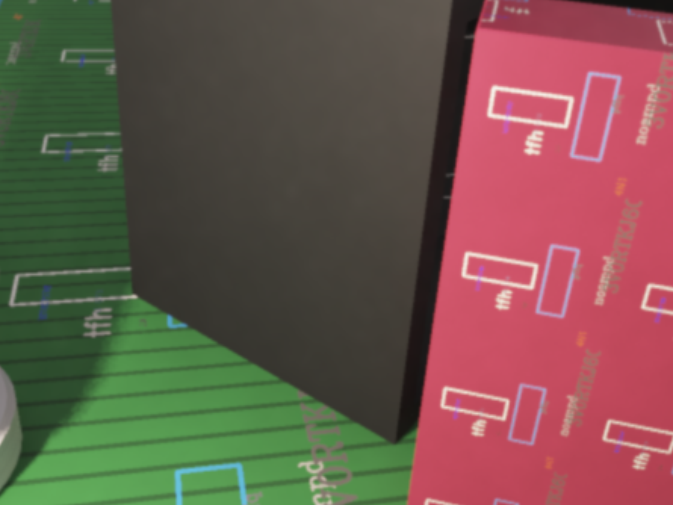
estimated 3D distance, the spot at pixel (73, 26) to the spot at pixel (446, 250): 0.87 m.
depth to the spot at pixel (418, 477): 0.42 m.
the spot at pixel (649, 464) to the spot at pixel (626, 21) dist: 0.20 m.
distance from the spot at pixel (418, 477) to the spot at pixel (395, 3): 0.23 m.
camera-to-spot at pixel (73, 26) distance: 1.08 m.
